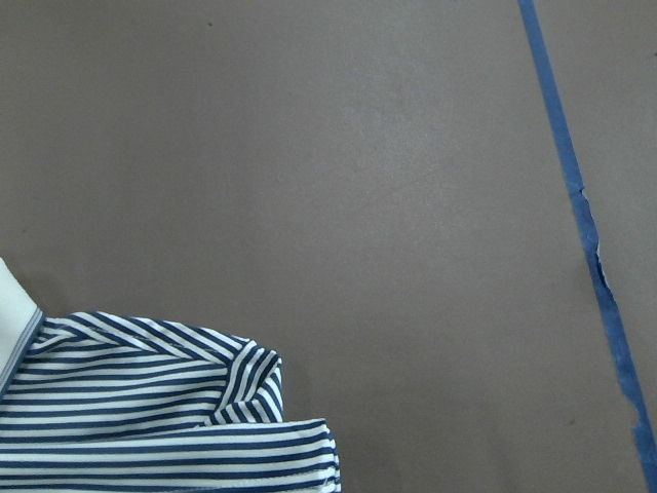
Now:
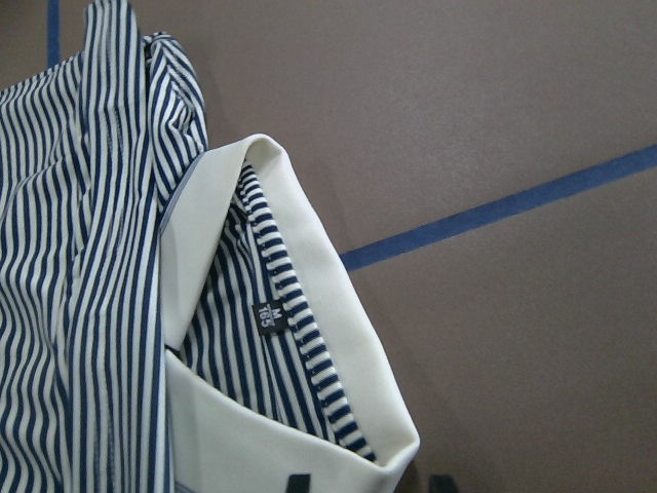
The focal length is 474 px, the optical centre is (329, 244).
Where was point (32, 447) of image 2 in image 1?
out of view
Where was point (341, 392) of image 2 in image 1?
out of view
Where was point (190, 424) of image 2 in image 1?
out of view
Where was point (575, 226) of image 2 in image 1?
out of view
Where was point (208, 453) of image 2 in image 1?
out of view
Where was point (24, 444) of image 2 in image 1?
out of view
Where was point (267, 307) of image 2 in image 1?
out of view
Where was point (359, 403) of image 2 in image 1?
out of view
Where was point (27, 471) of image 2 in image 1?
out of view
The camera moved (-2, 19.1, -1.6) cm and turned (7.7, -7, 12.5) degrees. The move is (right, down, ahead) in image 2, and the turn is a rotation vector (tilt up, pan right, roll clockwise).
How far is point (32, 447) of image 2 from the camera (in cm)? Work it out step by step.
Same point in image 1: out of view, so can't triangulate
Estimated depth ≈ 21.2 cm
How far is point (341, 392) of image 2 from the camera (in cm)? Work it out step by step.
Same point in image 1: out of view, so can't triangulate
Estimated depth ≈ 18.9 cm
